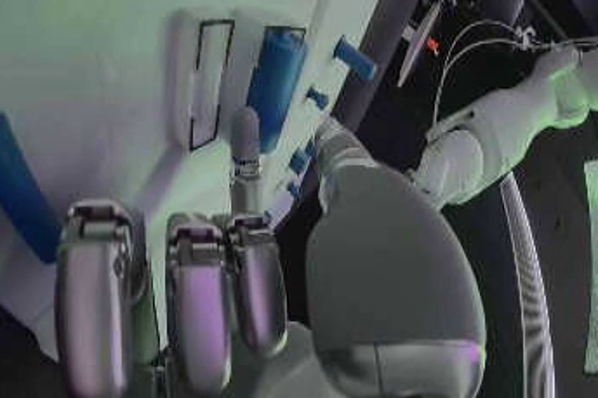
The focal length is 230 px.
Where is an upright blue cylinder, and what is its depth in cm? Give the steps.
Pixel: (277, 82)
Opposite edges: (250, 81), (293, 93)
Size in the image = sqrt((293 - 250)^2 + (93 - 81)^2) = 45 px
Real size ≈ 2.4 cm
Distance = focal length * real size / size in the image = 230 * 2.4 / 45 = 12.3 cm
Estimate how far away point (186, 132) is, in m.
0.112
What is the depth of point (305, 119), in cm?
25.3
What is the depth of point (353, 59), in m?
0.199
